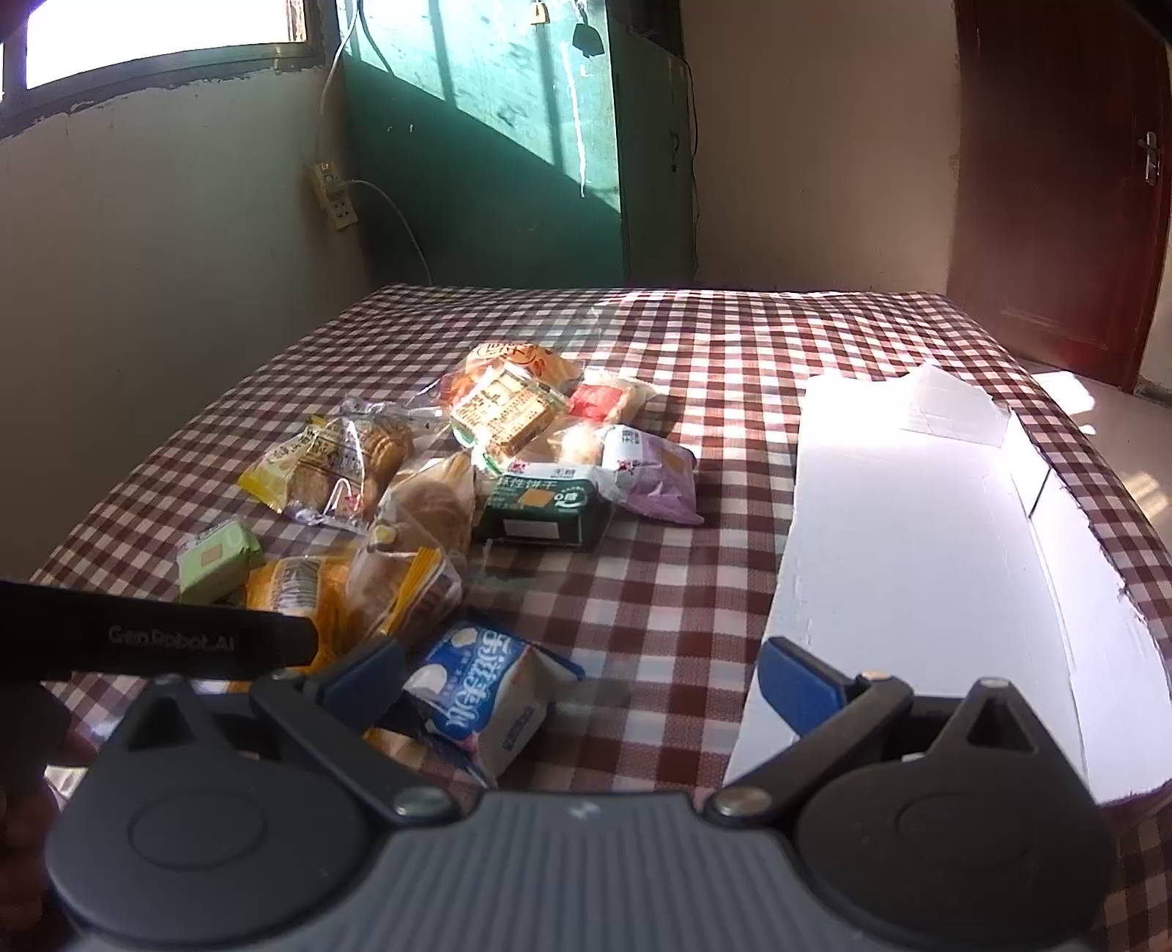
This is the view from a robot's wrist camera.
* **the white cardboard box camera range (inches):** 9.6
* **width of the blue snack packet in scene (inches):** 2.0
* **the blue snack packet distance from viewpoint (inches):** 7.3
